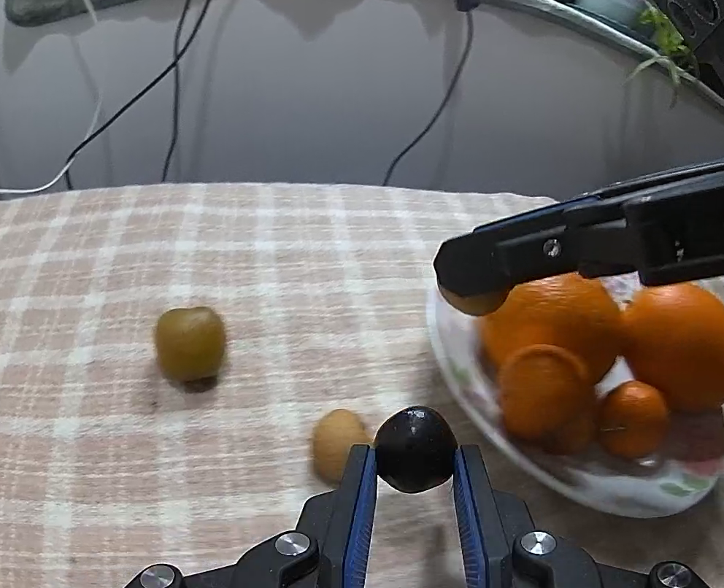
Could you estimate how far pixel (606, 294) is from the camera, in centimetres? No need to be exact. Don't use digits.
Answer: nineteen centimetres
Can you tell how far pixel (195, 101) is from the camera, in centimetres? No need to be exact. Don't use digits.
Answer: forty centimetres
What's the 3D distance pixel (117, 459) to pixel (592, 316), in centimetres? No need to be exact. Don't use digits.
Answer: twenty centimetres
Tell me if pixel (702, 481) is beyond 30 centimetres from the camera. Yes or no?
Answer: no
